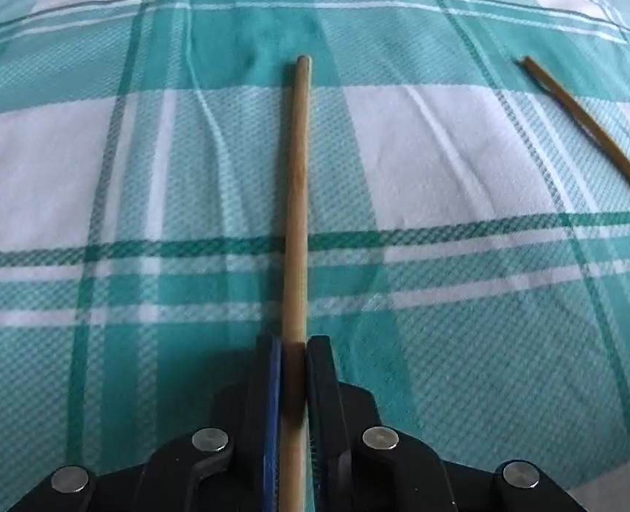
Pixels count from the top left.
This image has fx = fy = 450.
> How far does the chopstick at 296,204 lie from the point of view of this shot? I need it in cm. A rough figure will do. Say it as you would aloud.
fifteen centimetres
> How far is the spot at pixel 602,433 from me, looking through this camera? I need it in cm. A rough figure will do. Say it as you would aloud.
twelve centimetres
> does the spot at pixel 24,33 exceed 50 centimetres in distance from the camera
no
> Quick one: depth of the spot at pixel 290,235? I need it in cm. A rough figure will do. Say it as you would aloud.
fifteen centimetres
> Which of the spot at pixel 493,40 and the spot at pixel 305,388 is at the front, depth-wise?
the spot at pixel 305,388
